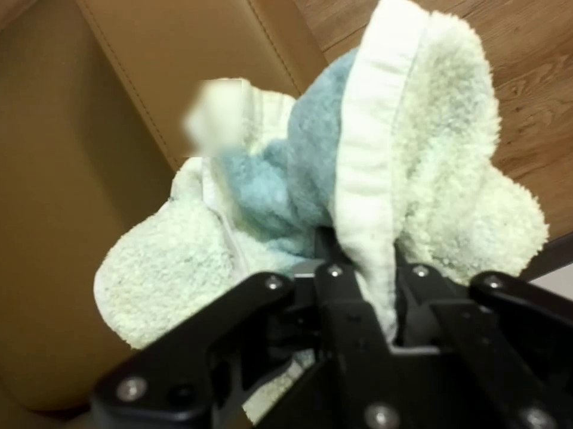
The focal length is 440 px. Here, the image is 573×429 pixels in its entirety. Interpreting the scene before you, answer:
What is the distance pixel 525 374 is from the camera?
7.9 cm

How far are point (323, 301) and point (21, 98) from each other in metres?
0.575

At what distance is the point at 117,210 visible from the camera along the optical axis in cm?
54.3

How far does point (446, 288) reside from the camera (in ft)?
0.402

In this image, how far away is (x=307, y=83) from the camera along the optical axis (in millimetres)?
279

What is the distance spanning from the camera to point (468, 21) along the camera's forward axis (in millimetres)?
857

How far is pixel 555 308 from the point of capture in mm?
112

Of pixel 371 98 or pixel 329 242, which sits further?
pixel 329 242

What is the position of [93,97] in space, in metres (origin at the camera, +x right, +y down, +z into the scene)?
(-0.231, -0.140, 0.519)

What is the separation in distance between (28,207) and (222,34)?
1.438 ft

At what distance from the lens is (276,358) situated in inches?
4.82

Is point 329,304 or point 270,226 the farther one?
point 270,226

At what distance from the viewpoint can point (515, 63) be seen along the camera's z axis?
0.856m

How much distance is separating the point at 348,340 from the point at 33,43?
0.595 m

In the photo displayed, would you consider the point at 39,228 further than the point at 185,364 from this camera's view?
Yes

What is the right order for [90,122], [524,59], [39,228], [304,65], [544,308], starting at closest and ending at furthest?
[544,308] → [304,65] → [90,122] → [39,228] → [524,59]

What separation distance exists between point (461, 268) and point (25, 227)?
1.938 ft

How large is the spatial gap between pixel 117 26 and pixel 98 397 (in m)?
0.261

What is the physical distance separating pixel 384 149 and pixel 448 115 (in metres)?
0.029

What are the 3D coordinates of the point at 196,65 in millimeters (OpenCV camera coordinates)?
(-56, -93, 272)

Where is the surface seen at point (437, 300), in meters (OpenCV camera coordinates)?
(0.038, 0.022, 0.112)

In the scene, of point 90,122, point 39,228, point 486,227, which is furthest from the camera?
point 39,228

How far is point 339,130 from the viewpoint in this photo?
134 millimetres
